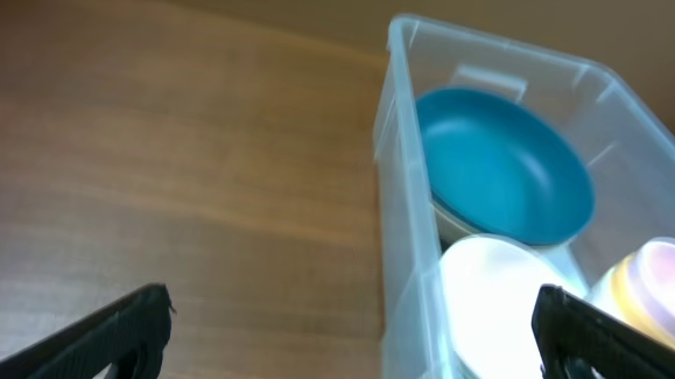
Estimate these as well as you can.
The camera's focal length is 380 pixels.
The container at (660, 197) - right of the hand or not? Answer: Yep.
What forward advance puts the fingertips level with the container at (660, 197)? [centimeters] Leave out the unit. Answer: 23.7
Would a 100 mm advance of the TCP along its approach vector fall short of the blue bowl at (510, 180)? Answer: Yep.
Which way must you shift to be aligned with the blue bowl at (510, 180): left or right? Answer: right
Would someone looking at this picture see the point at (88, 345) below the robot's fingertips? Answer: Yep.
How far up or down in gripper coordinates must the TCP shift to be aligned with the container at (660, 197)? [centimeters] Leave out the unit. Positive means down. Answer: 10.7
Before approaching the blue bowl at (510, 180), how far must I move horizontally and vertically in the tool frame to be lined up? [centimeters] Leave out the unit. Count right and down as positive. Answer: 17.6, 12.7
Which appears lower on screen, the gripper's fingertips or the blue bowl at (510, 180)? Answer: The gripper's fingertips.
